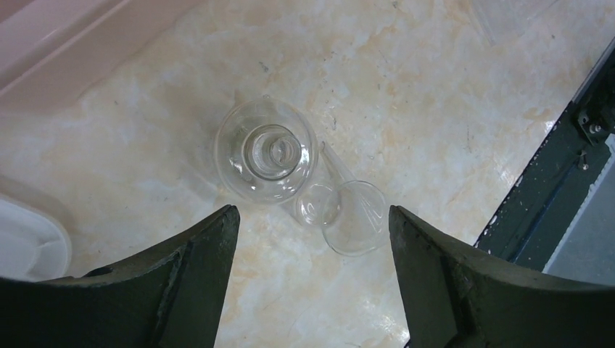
What lateral offset do the fingertips have to make up to be aligned with the white lid, in millimeters? Positive means right.
=> -191
Distance the end effector must still advance to draw level with the white lid, in millimeters?
=> 20
